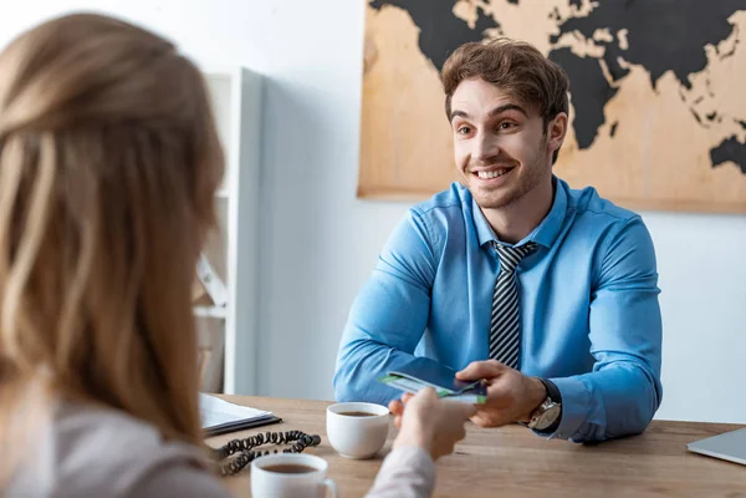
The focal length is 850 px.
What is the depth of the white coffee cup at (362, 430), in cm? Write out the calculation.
Opposite edges: (325, 429), (389, 429)
True size ≈ 10.0 cm
Size in pixels = 389 - 325 = 64 px
Depth = focal length · true size / size in pixels = 850 · 10.0 / 64 = 132.8 cm
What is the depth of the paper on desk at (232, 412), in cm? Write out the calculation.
Opposite edges: (199, 394), (274, 416)
True size ≈ 14.1 cm
Size in pixels = √((274 - 199)² + (416 - 394)²) = 78 px
Depth = focal length · true size / size in pixels = 850 · 14.1 / 78 = 153.7 cm
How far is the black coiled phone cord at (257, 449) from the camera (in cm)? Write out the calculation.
Opposite edges: (218, 468), (317, 434)
True size ≈ 16.7 cm
Size in pixels = √((317 - 218)² + (468 - 434)²) = 105 px
Depth = focal length · true size / size in pixels = 850 · 16.7 / 105 = 135.2 cm
